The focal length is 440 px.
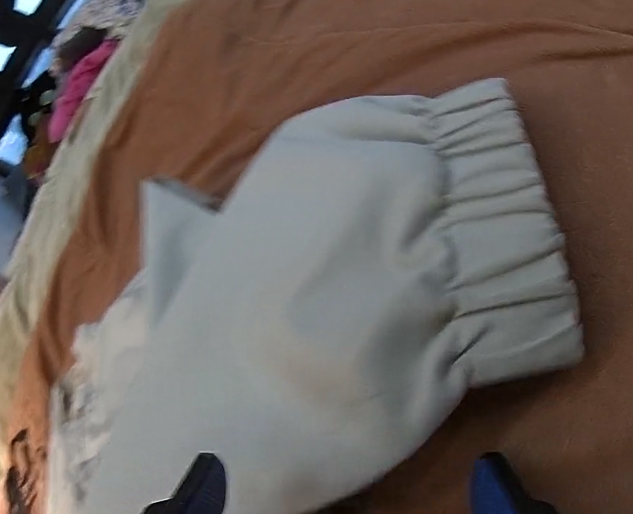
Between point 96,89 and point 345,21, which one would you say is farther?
point 96,89

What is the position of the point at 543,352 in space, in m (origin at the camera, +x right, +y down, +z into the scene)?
(0.059, 0.023, 0.101)

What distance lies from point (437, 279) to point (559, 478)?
66 mm

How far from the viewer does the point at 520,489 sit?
3.11 inches

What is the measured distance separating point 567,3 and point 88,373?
57.4cm

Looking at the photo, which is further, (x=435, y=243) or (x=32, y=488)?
(x=32, y=488)

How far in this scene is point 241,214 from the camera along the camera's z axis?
19.2 centimetres

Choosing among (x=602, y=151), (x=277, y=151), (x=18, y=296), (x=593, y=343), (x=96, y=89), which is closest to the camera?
(x=593, y=343)

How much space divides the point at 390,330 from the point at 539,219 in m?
0.053

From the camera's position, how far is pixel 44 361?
67.1 centimetres

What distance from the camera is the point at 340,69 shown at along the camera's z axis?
290 millimetres

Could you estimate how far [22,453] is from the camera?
74.1 centimetres

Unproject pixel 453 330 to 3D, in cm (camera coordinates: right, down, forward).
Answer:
(3.8, 2.0, 11.4)

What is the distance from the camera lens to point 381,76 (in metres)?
0.249

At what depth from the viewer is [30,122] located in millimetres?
1685

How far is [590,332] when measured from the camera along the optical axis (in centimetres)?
10.5

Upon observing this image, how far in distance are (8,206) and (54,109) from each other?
72.2cm

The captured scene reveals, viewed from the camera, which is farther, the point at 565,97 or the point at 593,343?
the point at 565,97

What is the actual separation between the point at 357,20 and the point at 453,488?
1.071ft

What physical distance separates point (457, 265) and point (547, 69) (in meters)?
0.114

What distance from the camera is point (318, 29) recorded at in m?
0.359

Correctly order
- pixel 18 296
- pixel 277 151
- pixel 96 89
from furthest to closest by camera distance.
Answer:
pixel 96 89 → pixel 18 296 → pixel 277 151

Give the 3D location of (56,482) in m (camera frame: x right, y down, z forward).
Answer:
(-0.387, 0.301, 0.487)
